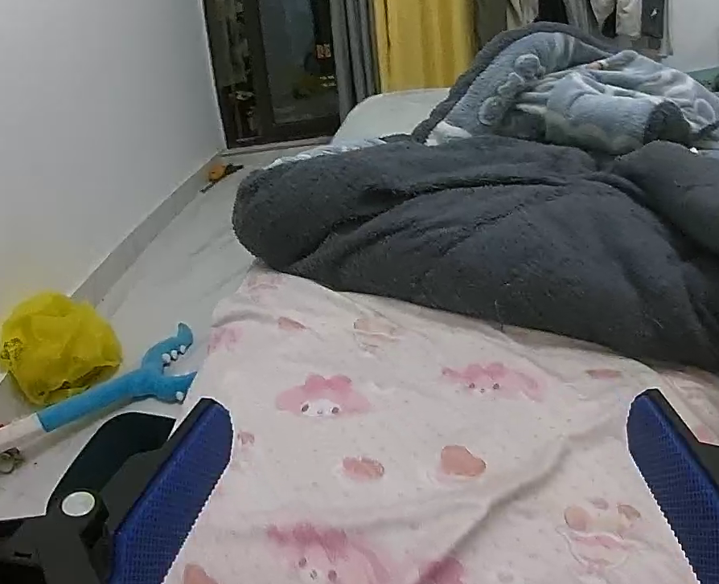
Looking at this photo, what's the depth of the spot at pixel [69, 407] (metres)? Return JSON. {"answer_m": 0.965}
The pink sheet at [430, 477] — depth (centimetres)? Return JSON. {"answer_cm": 29.7}
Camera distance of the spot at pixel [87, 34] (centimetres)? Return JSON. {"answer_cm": 134.5}
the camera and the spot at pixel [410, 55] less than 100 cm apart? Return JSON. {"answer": false}
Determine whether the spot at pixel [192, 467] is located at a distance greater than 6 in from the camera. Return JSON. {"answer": false}
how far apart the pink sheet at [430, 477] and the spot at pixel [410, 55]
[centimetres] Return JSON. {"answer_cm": 200.8}
